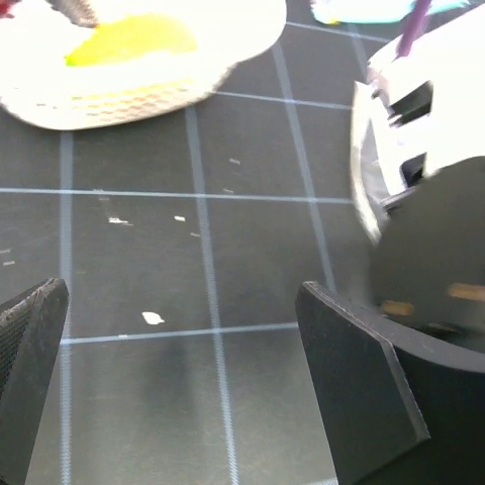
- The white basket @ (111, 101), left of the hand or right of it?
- Left.
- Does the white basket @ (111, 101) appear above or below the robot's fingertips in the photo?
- Above.
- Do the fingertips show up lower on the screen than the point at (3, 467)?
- No.
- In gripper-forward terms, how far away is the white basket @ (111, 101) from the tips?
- 6.7 in.
